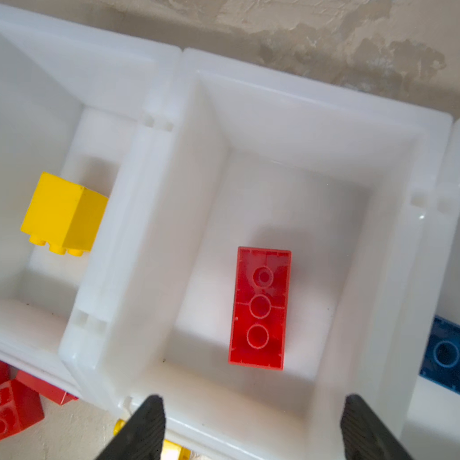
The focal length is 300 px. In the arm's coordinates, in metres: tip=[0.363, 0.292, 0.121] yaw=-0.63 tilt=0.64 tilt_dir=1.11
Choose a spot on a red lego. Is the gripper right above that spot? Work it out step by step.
Red lego: pixel (257, 343)
Where the gripper would land: (271, 367)
Error right in the image ≈ -0.009 m
Error up in the image ≈ 0.012 m
Image right, in the arm's axes = (cos(yaw), sin(yaw)) = (cos(-0.63), sin(-0.63)) = (0.808, -0.589)
Image up, in the arm's axes = (-sin(yaw), cos(yaw)) = (0.589, 0.808)
Move = error right · image right + error up · image up = -0.009 · (0.808, -0.589) + 0.012 · (0.589, 0.808) = (0.000, 0.015) m
Target = tip + move = (0.363, 0.292) + (0.000, 0.015) = (0.363, 0.307) m
Length of the move = √(0.000² + 0.015²) = 0.015 m
Lined up (within 0.02 m)? 0.015 < 0.02, so yes
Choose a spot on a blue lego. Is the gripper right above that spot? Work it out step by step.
Blue lego: pixel (456, 346)
Where the gripper would land: (271, 367)
Error right in the image ≈ 0.099 m
Error up in the image ≈ 0.013 m
Image right, in the arm's axes = (cos(yaw), sin(yaw)) = (cos(-0.63), sin(-0.63)) = (0.808, -0.589)
Image up, in the arm's axes = (-sin(yaw), cos(yaw)) = (0.589, 0.808)
Move = error right · image right + error up · image up = 0.099 · (0.808, -0.589) + 0.013 · (0.589, 0.808) = (0.088, -0.048) m
Target = tip + move = (0.363, 0.292) + (0.088, -0.048) = (0.451, 0.244) m
Length of the move = √(0.088² + (-0.048)²) = 0.100 m
Lined up (within 0.02 m)? 0.100 ≥ 0.02, so no
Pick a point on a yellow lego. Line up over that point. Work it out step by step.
Yellow lego: pixel (67, 209)
Where the gripper would land: (271, 367)
Error right in the image ≈ -0.129 m
Error up in the image ≈ 0.087 m
Image right, in the arm's axes = (cos(yaw), sin(yaw)) = (cos(-0.63), sin(-0.63)) = (0.808, -0.589)
Image up, in the arm's axes = (-sin(yaw), cos(yaw)) = (0.589, 0.808)
Move = error right · image right + error up · image up = -0.129 · (0.808, -0.589) + 0.087 · (0.589, 0.808) = (-0.053, 0.146) m
Target = tip + move = (0.363, 0.292) + (-0.053, 0.146) = (0.310, 0.438) m
Length of the move = √((-0.053)² + 0.146²) = 0.155 m
Lined up before moving (within 0.02 m)? 0.155 ≥ 0.02, so no
